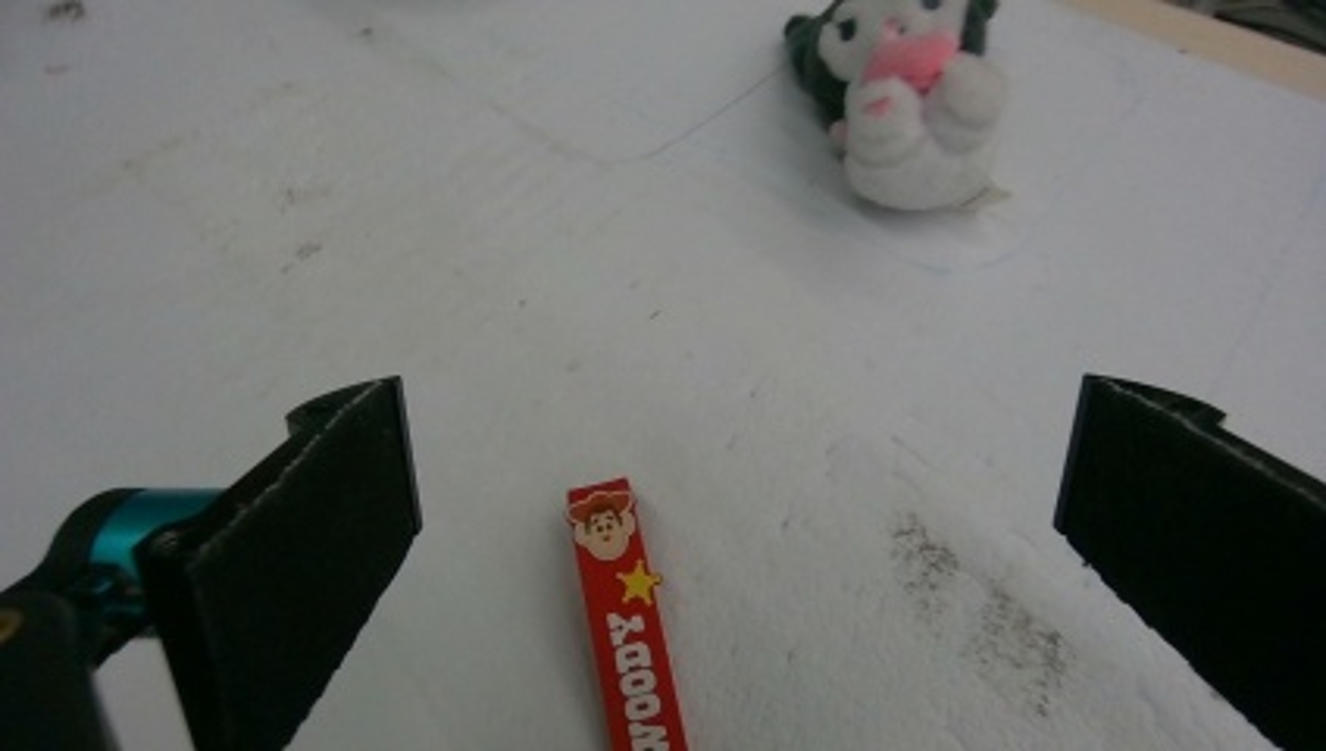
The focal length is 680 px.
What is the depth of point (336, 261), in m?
0.236
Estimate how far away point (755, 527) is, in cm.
18.2
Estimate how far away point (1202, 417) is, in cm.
7.5
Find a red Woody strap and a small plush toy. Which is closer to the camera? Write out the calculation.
Red Woody strap: at (620, 580), depth ≈ 16.1 cm
Small plush toy: at (895, 76), depth ≈ 21.6 cm
Depths: 16.1 < 21.6
Closer to the camera: red Woody strap
